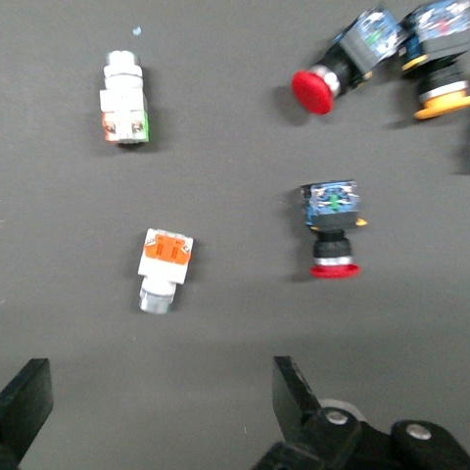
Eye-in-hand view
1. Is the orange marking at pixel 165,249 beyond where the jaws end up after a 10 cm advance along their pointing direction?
yes
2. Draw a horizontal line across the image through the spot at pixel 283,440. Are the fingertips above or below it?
above
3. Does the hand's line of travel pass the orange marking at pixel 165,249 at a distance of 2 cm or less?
no
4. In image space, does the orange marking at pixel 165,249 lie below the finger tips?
no
